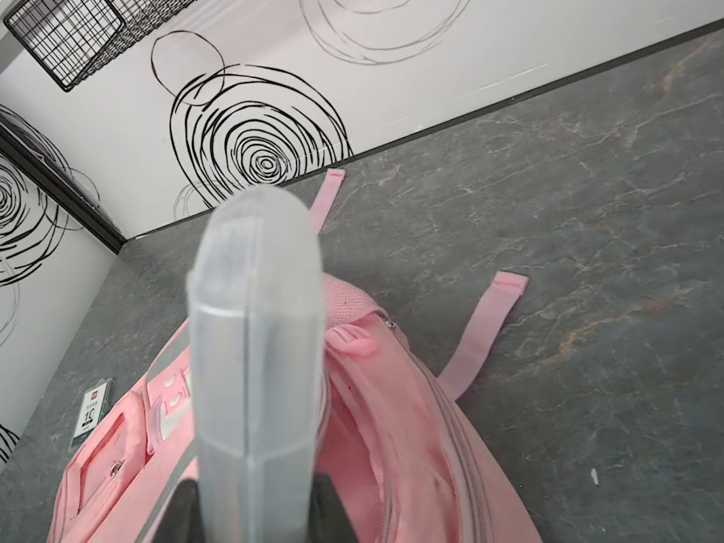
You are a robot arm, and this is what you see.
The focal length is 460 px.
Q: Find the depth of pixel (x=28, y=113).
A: ~0.714 metres
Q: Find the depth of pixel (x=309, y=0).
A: ~0.543 metres
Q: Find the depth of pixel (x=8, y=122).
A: ~0.726 metres
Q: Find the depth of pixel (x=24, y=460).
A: ~0.606 metres
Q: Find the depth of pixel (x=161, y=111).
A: ~0.688 metres
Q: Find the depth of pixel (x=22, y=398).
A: ~0.713 metres
